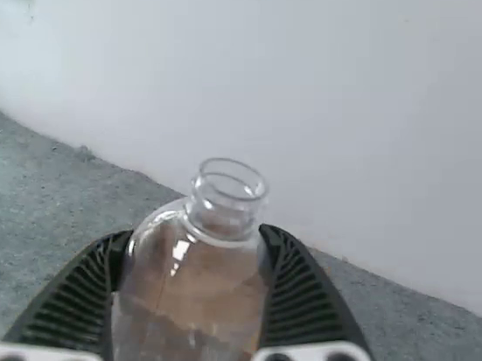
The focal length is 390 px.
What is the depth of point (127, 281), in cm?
11.3
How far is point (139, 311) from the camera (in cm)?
11.1
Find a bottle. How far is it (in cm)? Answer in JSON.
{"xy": [191, 295], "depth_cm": 11.0}
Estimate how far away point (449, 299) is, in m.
0.506
